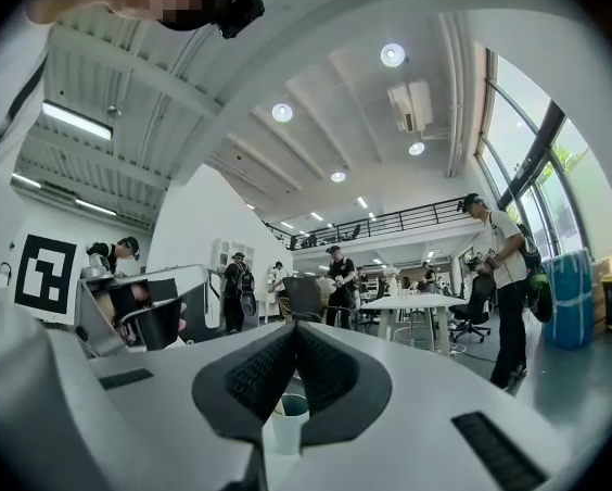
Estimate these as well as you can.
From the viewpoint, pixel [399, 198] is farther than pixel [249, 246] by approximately 1.18 metres.
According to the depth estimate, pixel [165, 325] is 0.14 metres from the camera.
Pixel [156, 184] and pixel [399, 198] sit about 6.71 metres from each other.
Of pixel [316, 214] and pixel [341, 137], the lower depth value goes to pixel [341, 137].
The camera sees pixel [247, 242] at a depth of 4.11 metres.
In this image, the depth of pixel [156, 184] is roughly 2.13 metres.
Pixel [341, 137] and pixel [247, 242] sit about 4.58 metres from each other.
